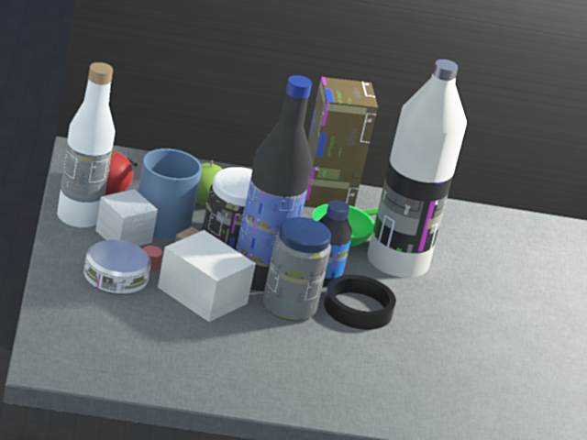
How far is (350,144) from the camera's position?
2.912 meters

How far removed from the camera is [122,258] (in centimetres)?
269.7

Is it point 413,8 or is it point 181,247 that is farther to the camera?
point 413,8

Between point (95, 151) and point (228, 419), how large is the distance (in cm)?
44.9

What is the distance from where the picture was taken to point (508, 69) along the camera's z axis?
10.917ft

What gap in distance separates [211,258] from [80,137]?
24.4cm

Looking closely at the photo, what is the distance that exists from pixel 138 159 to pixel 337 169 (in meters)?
0.293

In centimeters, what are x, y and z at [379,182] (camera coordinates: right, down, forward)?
(14.3, -6.2, 343.9)

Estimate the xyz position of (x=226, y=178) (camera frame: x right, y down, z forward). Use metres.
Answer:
(-0.091, -0.057, 2.797)

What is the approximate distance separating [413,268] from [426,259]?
0.080 feet

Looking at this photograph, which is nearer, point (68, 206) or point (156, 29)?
point (68, 206)

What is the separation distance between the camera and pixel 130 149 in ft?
9.872

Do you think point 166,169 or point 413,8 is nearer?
point 166,169

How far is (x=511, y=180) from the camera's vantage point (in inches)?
135.29

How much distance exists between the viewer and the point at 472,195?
135.92 inches

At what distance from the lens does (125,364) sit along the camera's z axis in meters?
2.561

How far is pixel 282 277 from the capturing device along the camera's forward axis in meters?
2.674
